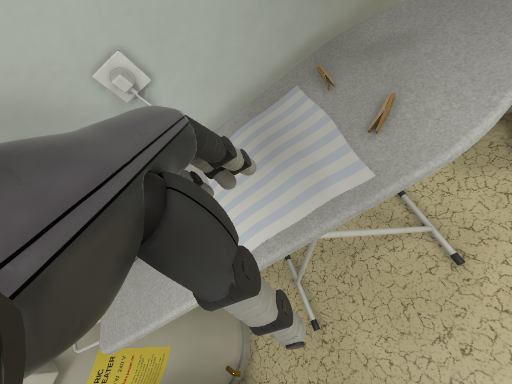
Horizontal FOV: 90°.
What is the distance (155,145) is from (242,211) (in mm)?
408

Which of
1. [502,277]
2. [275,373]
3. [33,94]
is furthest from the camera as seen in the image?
[275,373]

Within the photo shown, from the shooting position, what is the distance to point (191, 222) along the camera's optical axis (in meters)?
0.077

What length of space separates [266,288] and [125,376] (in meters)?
0.928

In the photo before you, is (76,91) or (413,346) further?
(413,346)

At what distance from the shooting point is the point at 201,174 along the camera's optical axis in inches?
23.80

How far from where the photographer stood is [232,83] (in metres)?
0.652

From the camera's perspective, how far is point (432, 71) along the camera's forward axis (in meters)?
0.402

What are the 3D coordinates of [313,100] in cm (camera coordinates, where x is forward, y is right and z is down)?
(51.2, 11.4, -18.1)

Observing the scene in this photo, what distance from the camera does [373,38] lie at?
1.625ft

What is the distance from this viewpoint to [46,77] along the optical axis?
1.727ft

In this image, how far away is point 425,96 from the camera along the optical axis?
39.1cm

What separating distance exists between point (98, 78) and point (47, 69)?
0.089m

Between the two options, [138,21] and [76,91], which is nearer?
[138,21]

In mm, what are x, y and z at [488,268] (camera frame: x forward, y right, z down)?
(930, 837, 276)

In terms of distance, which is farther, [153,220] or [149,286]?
[149,286]

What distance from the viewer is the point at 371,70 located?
466 mm

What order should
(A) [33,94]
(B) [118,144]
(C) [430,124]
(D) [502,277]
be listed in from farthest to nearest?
(D) [502,277]
(A) [33,94]
(C) [430,124]
(B) [118,144]

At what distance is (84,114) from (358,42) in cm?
62.1

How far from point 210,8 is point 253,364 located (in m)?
1.387

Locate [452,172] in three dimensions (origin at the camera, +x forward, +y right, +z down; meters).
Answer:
(1.118, 0.851, -0.084)

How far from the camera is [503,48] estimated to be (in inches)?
14.15

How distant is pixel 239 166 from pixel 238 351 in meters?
1.295
